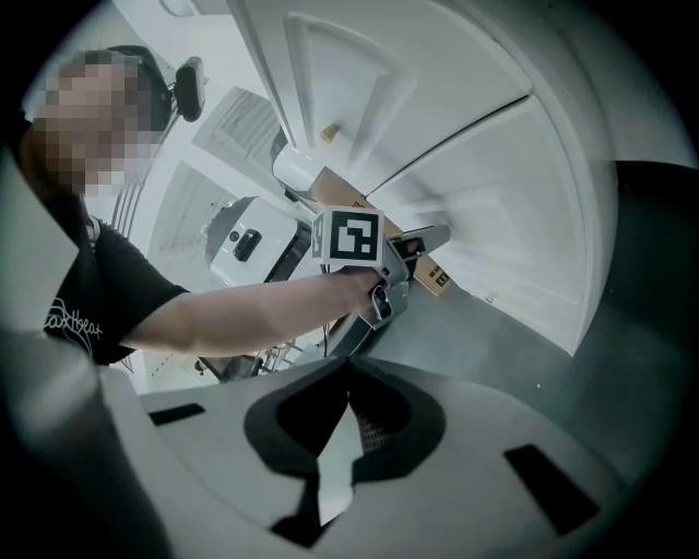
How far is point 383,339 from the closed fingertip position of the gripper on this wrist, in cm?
71.5

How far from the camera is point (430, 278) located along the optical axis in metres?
0.623

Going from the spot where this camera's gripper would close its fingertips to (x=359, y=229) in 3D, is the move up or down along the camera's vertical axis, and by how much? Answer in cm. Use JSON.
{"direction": "up", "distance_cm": 10.4}

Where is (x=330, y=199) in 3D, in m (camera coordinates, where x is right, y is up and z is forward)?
(-0.061, 0.240, 0.471)

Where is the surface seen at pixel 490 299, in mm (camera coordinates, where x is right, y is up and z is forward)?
(314, -49, 302)

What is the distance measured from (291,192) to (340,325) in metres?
0.904

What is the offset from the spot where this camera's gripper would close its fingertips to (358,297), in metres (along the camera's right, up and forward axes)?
(0.018, 0.027, 0.114)

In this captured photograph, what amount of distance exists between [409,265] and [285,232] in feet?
2.299

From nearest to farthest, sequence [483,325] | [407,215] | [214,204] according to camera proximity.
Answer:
[407,215], [483,325], [214,204]

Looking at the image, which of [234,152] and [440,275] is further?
[234,152]

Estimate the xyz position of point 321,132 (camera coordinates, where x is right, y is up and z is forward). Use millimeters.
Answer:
(-38, 193, 175)

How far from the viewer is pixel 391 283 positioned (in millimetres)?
195

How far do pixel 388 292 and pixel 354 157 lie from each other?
8.83 inches

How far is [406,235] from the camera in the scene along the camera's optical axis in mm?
199

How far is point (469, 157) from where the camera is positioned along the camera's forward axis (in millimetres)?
102

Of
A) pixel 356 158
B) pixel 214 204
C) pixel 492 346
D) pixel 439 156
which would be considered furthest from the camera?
pixel 214 204

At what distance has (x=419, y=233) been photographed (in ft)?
0.674

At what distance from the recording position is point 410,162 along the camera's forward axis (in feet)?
0.540

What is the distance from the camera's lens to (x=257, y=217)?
0.720 meters

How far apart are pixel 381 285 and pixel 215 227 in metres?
0.878

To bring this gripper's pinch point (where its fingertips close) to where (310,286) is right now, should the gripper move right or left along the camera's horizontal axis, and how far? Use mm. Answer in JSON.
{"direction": "left", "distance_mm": 42}

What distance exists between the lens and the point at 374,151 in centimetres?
19.0

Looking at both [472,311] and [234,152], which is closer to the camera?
[472,311]

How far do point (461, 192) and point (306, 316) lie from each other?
229 millimetres

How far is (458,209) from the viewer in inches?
6.95

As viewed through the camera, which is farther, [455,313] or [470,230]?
[455,313]

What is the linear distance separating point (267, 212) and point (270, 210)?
24mm
